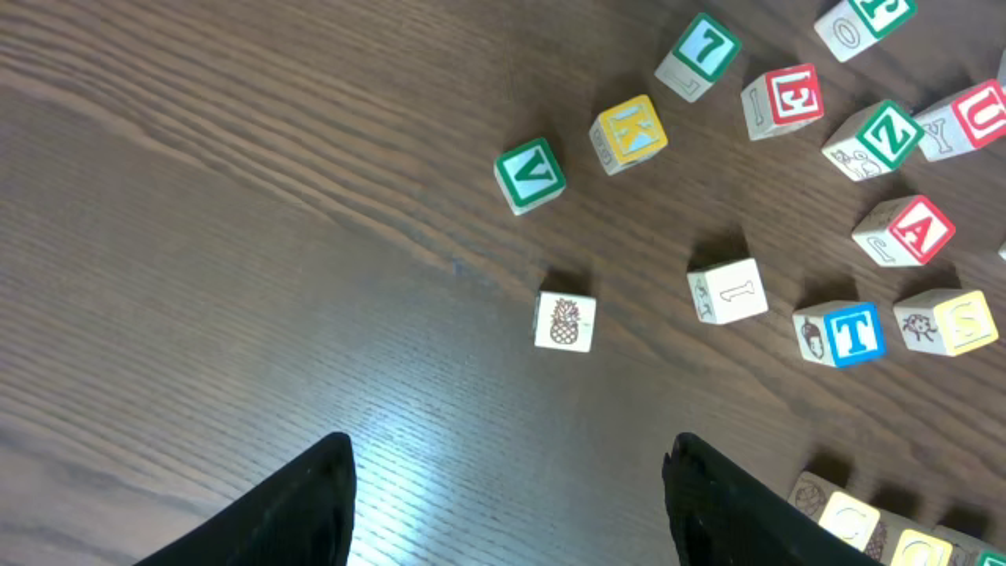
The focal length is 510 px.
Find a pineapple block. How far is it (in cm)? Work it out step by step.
Location: (563, 316)
Edges: (535, 318), (592, 325)
Size in the image = sqrt((592 - 535)^2 + (325 - 318)^2) = 57 px
Actual size ≈ 3.1 cm
Distance from the camera = focal length * actual size / size in the image = 510 * 3.1 / 57 = 27.7 cm
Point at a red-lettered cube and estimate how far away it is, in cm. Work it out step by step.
Location: (780, 99)
Edges: (775, 70), (788, 130)
Size in the image = sqrt((788 - 775)^2 + (130 - 70)^2) = 61 px
Actual size ≈ 3.4 cm
Distance from the camera = focal length * actual size / size in the image = 510 * 3.4 / 61 = 28.4 cm
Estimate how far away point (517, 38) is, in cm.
30.6
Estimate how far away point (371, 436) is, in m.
0.304
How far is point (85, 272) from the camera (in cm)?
30.0
